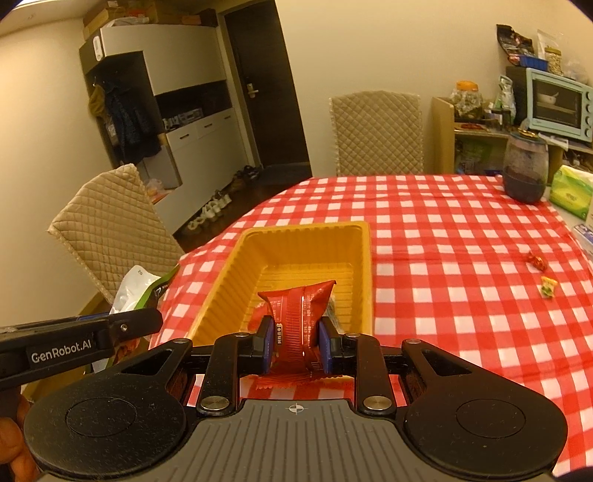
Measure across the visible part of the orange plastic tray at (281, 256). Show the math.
Actual size ~ 21.3 cm
Edge pixels: (212, 287), (371, 277)
Apparent size = sqrt((371 - 212)**2 + (287 - 277)**2) = 159 px
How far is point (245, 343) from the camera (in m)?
0.10
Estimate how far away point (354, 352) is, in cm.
9.5
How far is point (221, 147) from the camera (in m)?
2.73
